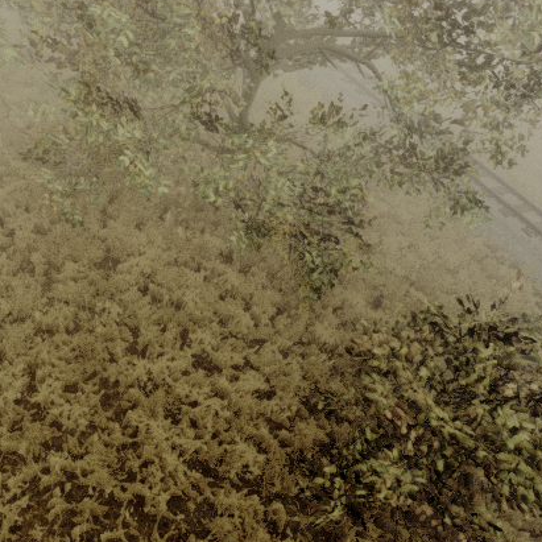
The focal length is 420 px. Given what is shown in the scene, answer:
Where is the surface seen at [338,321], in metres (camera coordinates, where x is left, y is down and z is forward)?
(-1.45, 1.12, 9.85)

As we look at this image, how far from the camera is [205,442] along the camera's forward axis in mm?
6810

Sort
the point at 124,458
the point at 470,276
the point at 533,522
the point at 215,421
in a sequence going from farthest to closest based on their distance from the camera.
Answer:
1. the point at 470,276
2. the point at 533,522
3. the point at 215,421
4. the point at 124,458

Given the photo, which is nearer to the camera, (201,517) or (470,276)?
(201,517)

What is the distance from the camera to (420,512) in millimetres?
7022

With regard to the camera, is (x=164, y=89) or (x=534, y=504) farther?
(x=164, y=89)

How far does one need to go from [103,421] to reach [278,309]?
454cm

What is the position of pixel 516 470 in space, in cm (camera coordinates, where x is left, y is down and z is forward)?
(-271, 224, 520)

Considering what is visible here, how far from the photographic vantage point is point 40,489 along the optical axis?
5520 millimetres

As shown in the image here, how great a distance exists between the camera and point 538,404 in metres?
5.38

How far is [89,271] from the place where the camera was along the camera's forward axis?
8.07 meters

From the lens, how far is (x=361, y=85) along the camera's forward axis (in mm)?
19267

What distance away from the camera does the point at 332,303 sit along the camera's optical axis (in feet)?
33.0

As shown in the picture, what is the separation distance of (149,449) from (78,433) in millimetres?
1083

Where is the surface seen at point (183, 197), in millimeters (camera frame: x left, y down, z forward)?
(2091, -1740, 9687)

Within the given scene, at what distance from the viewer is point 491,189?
16406mm

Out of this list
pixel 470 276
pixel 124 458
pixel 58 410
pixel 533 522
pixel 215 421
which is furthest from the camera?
pixel 470 276

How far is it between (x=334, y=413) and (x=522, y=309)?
7555mm

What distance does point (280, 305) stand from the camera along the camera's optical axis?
9544 millimetres

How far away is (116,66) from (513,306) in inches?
469

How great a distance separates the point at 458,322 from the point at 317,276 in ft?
7.19

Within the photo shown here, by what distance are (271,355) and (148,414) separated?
2.53 metres
